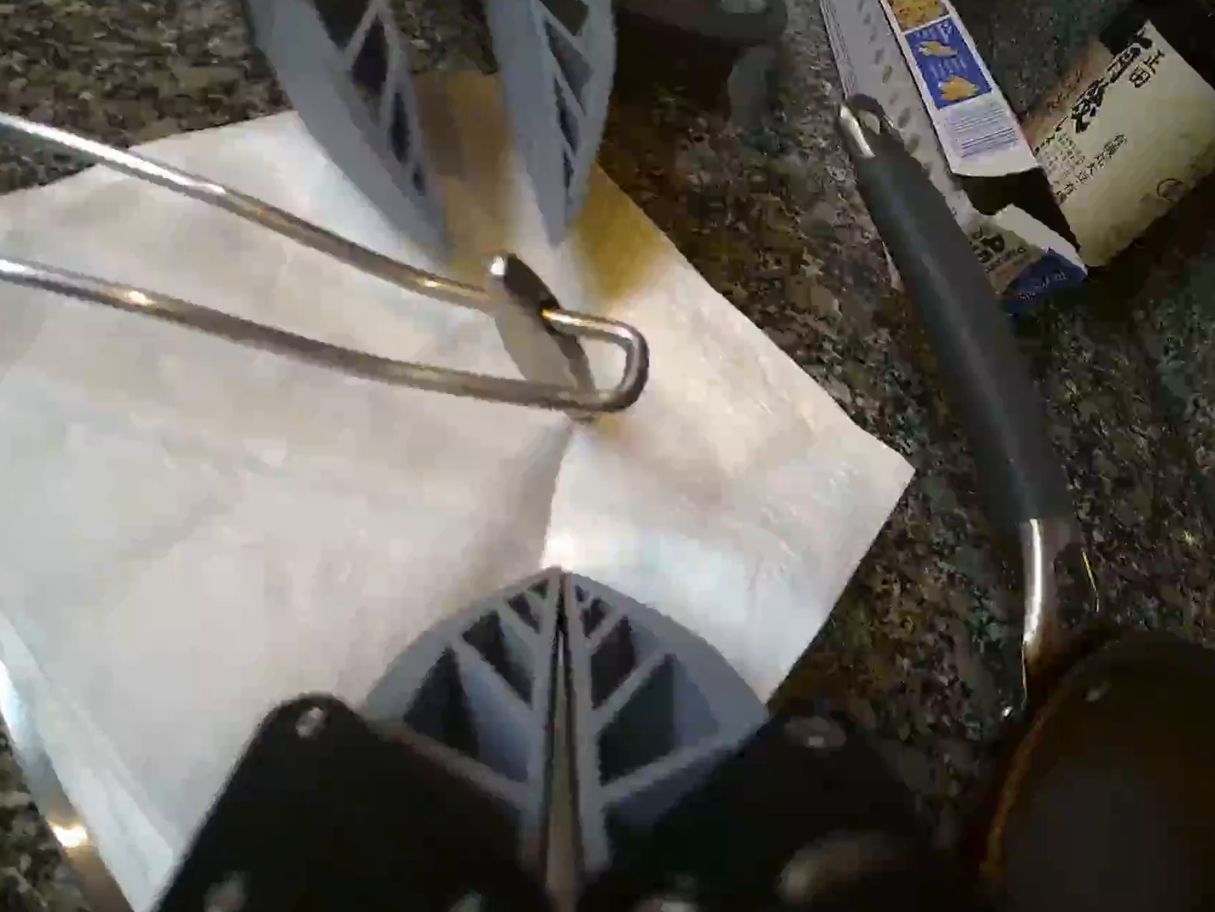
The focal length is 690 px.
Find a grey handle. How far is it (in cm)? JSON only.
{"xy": [956, 305], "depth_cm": 19.5}
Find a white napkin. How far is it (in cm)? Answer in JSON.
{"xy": [194, 527], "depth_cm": 10.9}
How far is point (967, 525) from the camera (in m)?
0.234
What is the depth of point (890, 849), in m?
0.056
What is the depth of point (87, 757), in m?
0.088
